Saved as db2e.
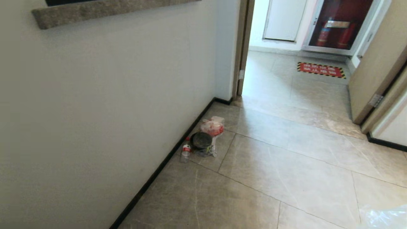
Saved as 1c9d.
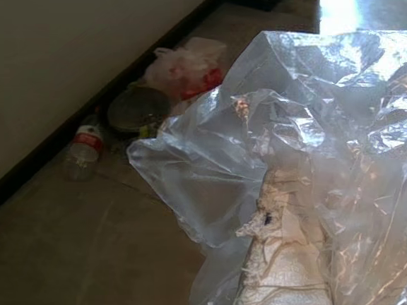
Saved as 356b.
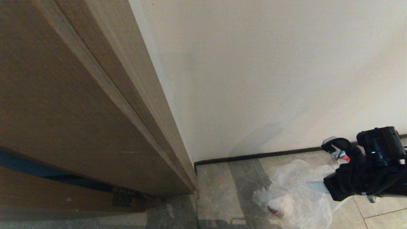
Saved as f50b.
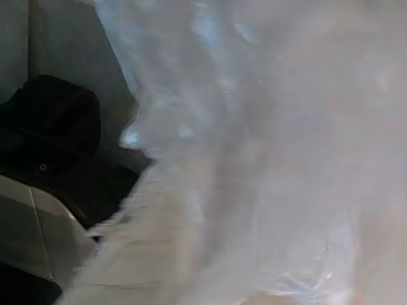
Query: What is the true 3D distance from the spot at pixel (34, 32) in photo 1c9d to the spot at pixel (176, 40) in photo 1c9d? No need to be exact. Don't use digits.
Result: forty-seven centimetres
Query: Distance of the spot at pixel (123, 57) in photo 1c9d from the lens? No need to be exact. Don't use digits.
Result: one hundred thirty centimetres
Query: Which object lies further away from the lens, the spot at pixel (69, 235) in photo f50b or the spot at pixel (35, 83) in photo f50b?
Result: the spot at pixel (35, 83) in photo f50b
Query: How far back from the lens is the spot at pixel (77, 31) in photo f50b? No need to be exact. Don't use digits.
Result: sixty-two centimetres
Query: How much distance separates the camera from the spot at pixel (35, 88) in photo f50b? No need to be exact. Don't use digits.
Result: fifty-seven centimetres
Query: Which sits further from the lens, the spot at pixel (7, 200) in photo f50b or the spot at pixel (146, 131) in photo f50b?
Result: the spot at pixel (146, 131) in photo f50b
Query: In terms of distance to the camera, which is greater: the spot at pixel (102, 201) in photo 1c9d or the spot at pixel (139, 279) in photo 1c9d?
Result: the spot at pixel (102, 201) in photo 1c9d
